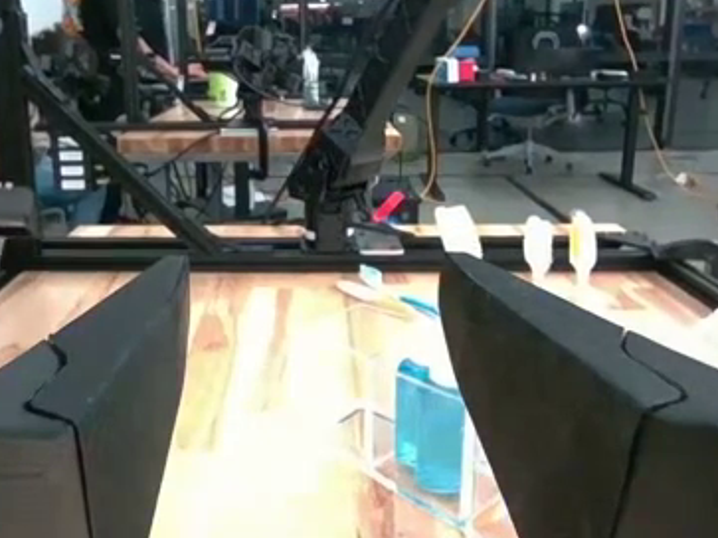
1. to reach the blue bottle located at column 414, row 372 do the jaws go right? Write 1 for yes and 0 for no.
1
2. depth from camera for the blue bottle located at column 414, row 372
Measure in cm.
~38.4 cm
3. In the tool frame, what's the up/down move from the current aim to the blue bottle located at column 414, row 372? Measure in cm.
18.6 cm down
